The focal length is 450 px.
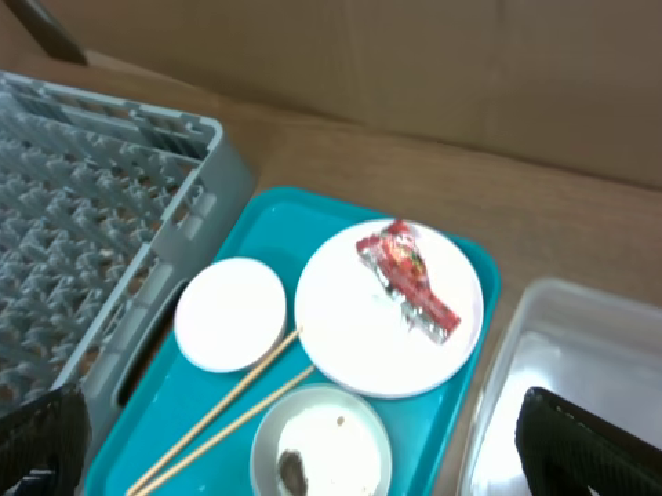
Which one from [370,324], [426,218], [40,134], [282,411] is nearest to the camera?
[282,411]

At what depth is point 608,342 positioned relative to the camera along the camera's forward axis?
1.282 ft

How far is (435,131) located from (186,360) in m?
0.39

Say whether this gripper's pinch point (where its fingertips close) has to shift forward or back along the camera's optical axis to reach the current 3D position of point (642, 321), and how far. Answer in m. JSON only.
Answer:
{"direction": "forward", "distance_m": 0.235}

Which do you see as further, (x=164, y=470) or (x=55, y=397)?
(x=164, y=470)

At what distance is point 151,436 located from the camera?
44.9cm

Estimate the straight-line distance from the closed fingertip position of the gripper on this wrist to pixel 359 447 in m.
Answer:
0.34

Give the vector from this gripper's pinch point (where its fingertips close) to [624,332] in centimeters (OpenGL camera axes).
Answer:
(23.4, -3.2, -26.7)

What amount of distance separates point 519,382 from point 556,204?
19.9 cm

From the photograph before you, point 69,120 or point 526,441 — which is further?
point 69,120

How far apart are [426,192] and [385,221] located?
0.238ft

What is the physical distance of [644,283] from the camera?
1.445 feet

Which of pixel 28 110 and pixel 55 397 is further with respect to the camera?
pixel 28 110

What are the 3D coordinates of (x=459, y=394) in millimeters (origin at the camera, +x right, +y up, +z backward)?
(114, -131, -408)

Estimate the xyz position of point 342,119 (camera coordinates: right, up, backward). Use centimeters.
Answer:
(1.5, 17.1, -59.6)

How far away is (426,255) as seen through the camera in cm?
46.7

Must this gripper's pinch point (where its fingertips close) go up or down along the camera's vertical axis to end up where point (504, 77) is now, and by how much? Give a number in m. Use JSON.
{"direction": "up", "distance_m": 0.196}

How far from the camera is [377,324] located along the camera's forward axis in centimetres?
46.2

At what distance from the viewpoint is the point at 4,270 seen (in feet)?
1.85

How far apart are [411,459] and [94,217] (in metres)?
0.49

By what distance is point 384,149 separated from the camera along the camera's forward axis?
56.7cm

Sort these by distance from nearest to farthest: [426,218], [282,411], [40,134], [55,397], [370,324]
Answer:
[55,397]
[282,411]
[370,324]
[426,218]
[40,134]

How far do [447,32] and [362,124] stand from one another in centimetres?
19.3

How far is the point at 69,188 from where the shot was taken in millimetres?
615

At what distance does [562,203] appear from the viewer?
1.613ft

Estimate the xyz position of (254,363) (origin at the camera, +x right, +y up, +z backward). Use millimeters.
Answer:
(-74, -111, -428)

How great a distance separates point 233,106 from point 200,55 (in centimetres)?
8.2
